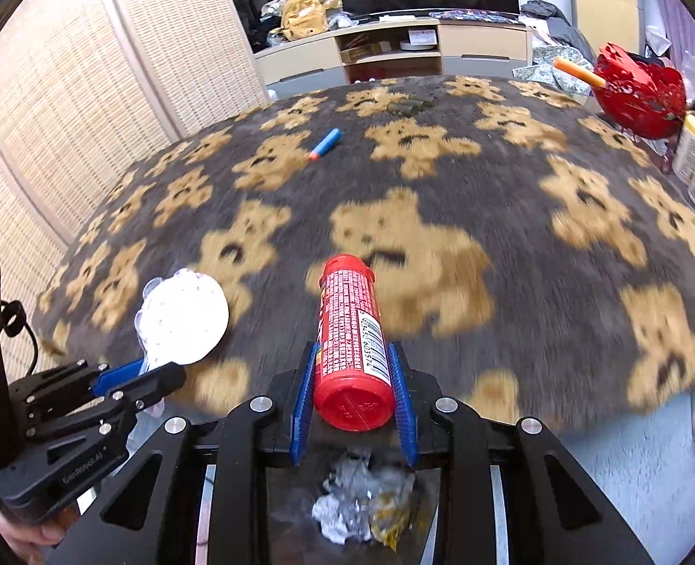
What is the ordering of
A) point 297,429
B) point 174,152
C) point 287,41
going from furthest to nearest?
point 287,41 > point 174,152 > point 297,429

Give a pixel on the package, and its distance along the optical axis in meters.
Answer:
[183, 320], 0.168 meters

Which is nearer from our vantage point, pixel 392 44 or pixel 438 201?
pixel 438 201

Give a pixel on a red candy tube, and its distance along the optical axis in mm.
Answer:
[351, 329], 106 mm

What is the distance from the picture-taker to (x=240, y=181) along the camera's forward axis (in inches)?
12.02

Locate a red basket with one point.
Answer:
(641, 95)

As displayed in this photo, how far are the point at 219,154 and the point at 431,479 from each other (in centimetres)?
46.8

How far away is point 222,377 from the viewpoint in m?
0.164

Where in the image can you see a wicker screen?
(118, 91)

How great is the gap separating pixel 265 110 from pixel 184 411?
1.727 feet

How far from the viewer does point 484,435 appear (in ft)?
0.194

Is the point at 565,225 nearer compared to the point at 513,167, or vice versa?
the point at 565,225

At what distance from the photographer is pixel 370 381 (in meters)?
0.086

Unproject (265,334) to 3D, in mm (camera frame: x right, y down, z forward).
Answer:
(-52, 33, 176)

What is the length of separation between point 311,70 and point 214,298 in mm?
1533

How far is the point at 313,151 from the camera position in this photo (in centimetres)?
28.9

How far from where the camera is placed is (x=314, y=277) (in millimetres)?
193

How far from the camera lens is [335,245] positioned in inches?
8.10

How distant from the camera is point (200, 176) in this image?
13.92 inches

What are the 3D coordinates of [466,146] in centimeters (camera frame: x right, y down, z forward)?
(11.9, -13.5, 24.6)

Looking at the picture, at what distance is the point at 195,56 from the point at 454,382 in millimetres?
1064
